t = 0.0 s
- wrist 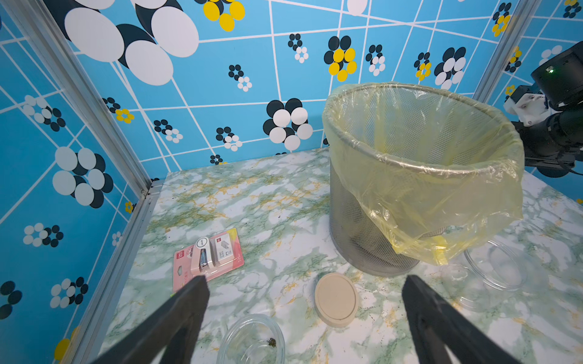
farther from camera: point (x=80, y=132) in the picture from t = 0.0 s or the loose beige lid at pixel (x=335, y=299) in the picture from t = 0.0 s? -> Point (x=80, y=132) in the picture from t = 0.0 s
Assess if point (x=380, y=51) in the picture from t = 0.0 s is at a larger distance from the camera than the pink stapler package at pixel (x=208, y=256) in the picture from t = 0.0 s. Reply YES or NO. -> YES
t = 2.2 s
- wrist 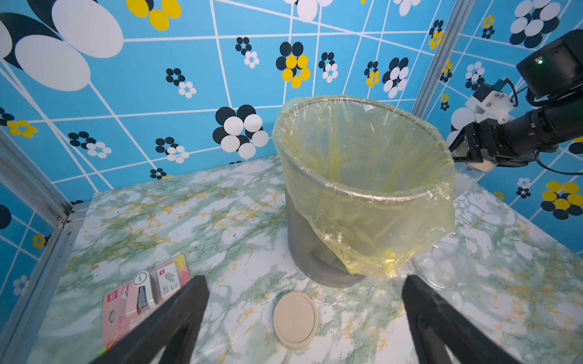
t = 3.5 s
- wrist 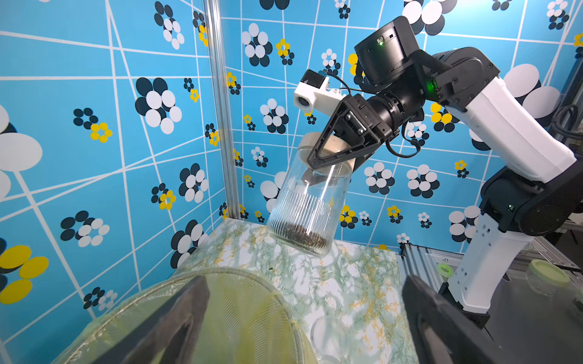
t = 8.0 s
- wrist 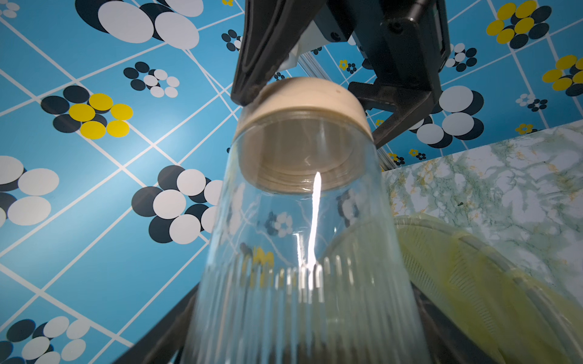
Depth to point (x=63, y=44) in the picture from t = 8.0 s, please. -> 14.4 inches
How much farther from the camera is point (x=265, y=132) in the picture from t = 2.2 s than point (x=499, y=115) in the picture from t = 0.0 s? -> 14.2 inches
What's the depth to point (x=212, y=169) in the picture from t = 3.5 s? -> 30.6 inches
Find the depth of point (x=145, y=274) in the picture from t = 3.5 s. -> 21.6 inches
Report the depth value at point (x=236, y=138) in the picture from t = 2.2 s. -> 25.0 inches
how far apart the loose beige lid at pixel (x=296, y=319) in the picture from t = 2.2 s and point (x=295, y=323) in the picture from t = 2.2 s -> 0.2 inches
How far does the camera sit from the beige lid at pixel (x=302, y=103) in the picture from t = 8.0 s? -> 3.4 inches
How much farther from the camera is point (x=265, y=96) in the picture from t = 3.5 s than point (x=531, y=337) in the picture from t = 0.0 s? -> 14.9 inches
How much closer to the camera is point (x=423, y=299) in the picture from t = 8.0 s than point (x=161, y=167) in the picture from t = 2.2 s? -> 20.3 inches
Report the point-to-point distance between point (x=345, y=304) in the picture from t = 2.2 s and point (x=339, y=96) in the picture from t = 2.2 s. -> 15.2 inches
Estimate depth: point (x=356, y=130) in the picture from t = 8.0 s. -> 3.5 inches
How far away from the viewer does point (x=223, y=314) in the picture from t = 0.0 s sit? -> 14.5 inches
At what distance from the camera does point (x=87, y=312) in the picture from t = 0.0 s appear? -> 15.9 inches
